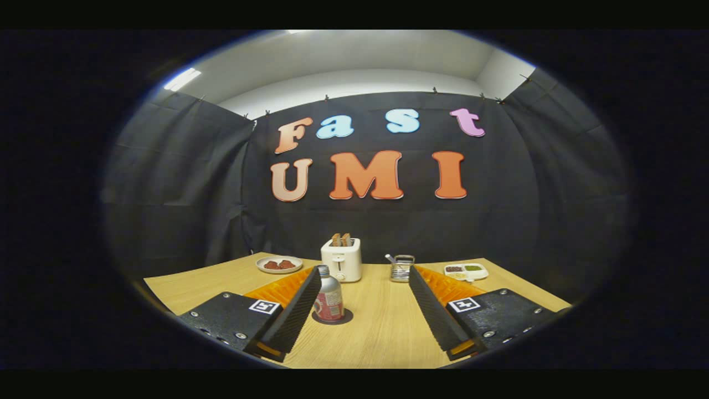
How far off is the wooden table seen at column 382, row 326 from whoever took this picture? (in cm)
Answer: about 27 cm
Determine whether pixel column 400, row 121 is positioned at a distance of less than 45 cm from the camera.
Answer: no
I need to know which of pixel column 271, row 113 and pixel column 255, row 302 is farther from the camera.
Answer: pixel column 271, row 113
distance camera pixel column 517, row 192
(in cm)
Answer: about 65 cm
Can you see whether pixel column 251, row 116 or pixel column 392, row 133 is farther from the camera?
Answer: pixel column 251, row 116
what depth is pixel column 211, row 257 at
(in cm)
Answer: about 82 cm
